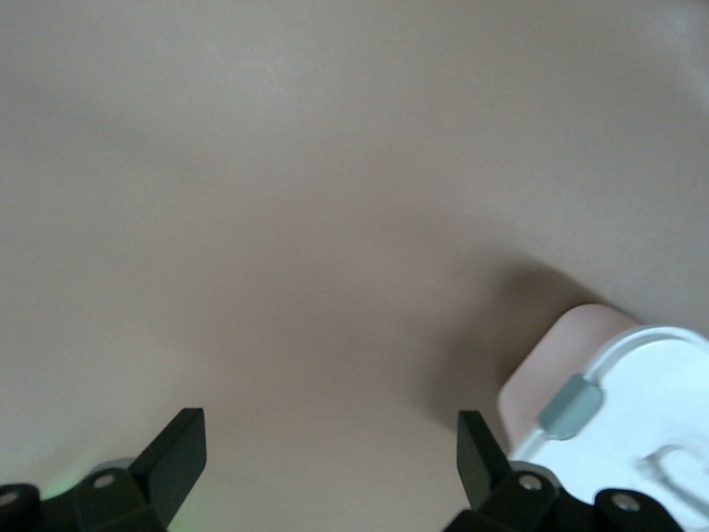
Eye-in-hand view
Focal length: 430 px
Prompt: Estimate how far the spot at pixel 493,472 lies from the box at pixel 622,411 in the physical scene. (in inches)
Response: Approximately 14.6 inches.

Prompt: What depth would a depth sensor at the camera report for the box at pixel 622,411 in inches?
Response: 15.9 inches, roughly.

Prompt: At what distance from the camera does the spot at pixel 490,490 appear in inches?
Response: It's roughly 4.4 inches from the lens.

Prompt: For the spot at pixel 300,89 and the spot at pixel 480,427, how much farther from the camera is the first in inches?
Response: 13.5 inches.

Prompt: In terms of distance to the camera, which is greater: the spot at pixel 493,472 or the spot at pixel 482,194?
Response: Looks like the spot at pixel 482,194.

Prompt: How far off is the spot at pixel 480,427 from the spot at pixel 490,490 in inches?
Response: roughly 0.9 inches

